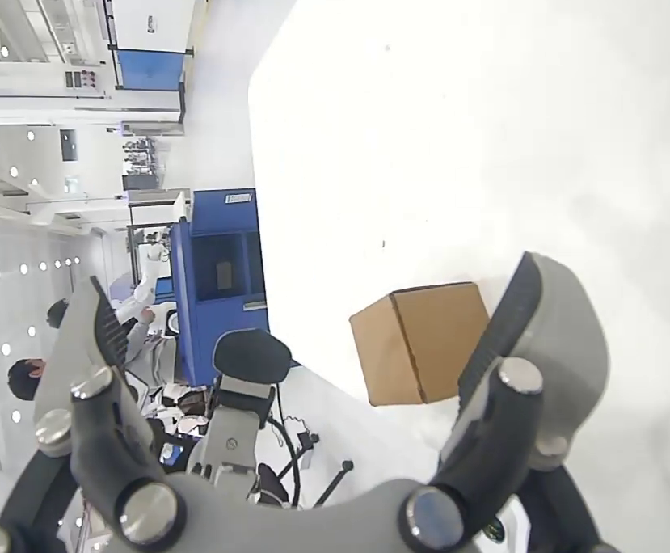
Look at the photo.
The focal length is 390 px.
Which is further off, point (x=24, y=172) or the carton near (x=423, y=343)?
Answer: Point (x=24, y=172).
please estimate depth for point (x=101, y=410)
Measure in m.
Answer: 0.073 meters.
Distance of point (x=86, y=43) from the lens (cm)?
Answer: 490.7 centimeters.
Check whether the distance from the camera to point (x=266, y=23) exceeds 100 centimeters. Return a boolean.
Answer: True
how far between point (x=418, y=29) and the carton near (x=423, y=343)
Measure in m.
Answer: 0.290 meters.
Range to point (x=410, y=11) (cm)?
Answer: 36.5 centimeters.
